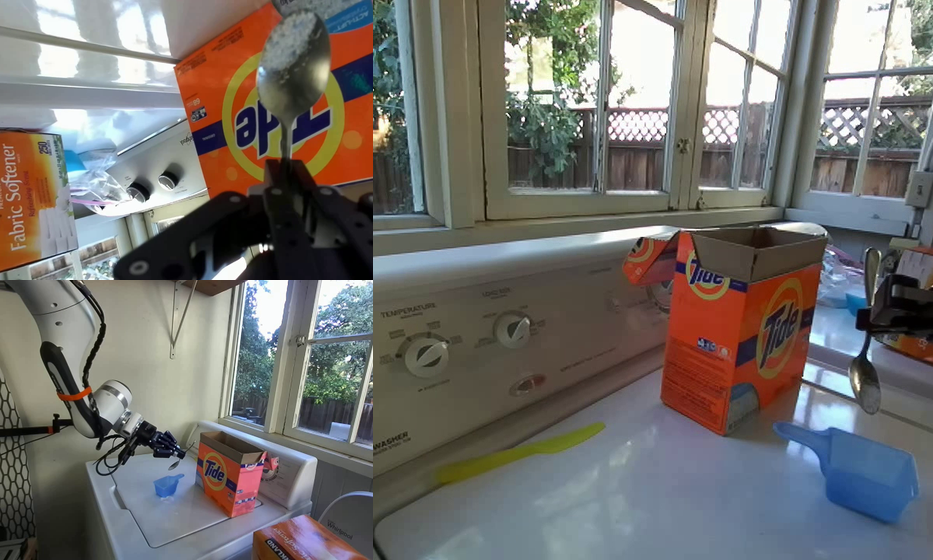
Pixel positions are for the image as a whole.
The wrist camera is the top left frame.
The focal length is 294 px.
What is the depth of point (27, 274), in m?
1.061
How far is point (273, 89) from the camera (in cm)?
14.8
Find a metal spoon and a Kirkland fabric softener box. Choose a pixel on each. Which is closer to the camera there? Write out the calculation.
Metal spoon: pixel (296, 86), depth ≈ 14.4 cm
Kirkland fabric softener box: pixel (24, 200), depth ≈ 40.1 cm
Comparison: 14.4 < 40.1
Closer to the camera: metal spoon
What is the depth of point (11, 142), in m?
0.414
